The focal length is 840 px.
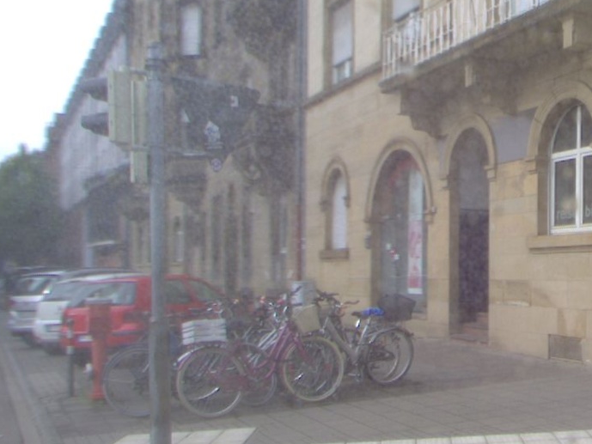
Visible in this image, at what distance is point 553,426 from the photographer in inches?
288

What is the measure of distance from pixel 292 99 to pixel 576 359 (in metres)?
14.5

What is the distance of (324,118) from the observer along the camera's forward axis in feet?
69.5

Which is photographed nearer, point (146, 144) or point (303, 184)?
point (146, 144)

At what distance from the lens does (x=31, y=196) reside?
7748cm

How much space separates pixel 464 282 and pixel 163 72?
8773 mm

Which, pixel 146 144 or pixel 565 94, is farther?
pixel 565 94

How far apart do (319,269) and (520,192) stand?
30.3 feet

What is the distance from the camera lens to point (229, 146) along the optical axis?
7.66 metres

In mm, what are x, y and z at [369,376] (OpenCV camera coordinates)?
(865, 1779, 10159)

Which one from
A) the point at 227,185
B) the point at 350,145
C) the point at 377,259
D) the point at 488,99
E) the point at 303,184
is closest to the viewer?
the point at 488,99

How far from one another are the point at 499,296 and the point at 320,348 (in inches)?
180

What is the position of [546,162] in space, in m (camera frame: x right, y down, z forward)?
(3.64, -0.87, 12.14)

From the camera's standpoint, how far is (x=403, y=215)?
17354 millimetres

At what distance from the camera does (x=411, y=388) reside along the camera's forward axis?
10.0 metres

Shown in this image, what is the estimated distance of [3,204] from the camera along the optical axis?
7798 centimetres

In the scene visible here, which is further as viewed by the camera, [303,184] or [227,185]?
[227,185]

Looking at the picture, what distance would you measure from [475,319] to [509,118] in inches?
148

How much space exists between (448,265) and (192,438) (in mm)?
7682

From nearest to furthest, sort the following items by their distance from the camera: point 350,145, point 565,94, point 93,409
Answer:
point 93,409 < point 565,94 < point 350,145

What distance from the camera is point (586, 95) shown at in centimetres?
1105

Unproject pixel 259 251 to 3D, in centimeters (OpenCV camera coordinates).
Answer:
(-100, 86, 2635)

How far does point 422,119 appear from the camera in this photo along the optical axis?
15.1 metres
